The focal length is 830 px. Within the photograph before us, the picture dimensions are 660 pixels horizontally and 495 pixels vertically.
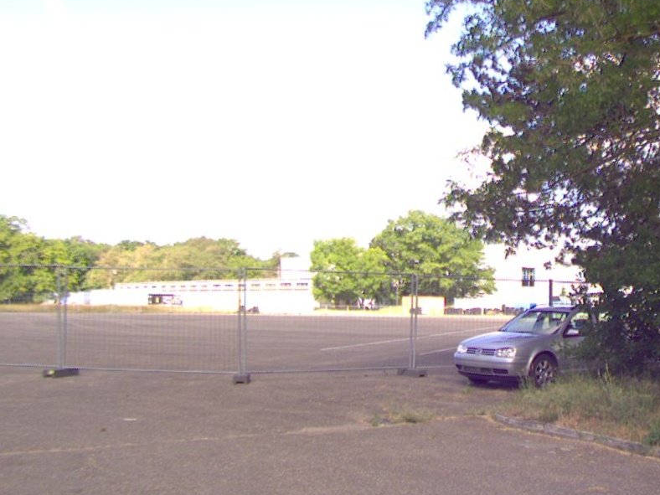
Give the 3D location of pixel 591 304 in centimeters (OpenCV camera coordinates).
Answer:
(389, 79, 1193)

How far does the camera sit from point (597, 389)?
34.6 feet

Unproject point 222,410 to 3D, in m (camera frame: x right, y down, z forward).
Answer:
(-1.41, 2.11, 11.33)

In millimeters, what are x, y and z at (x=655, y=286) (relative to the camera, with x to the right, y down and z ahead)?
(4145, 459, 10133)

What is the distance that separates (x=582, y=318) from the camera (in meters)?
13.1

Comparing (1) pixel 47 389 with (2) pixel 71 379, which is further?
(2) pixel 71 379

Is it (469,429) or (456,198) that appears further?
(456,198)

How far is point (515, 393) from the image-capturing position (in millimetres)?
12365

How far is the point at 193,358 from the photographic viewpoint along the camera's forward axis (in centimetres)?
2006

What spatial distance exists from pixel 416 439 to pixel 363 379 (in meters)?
6.17

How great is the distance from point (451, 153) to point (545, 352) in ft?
13.2

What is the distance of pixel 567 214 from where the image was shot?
18047 millimetres

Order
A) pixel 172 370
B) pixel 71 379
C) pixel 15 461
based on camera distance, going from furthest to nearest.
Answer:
pixel 172 370, pixel 71 379, pixel 15 461

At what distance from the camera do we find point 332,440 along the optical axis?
8.95 meters

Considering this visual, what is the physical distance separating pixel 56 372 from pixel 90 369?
4.37 feet

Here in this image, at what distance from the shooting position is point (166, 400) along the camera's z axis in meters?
12.3

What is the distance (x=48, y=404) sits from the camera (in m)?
11.8

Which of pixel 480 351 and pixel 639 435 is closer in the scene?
pixel 639 435

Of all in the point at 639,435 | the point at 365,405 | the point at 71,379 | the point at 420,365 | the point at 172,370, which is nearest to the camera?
the point at 639,435

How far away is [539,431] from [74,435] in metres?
5.18

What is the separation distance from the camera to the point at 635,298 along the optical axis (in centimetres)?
1128

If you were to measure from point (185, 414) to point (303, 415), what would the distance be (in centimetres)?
151

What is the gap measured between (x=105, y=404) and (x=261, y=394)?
2372 millimetres
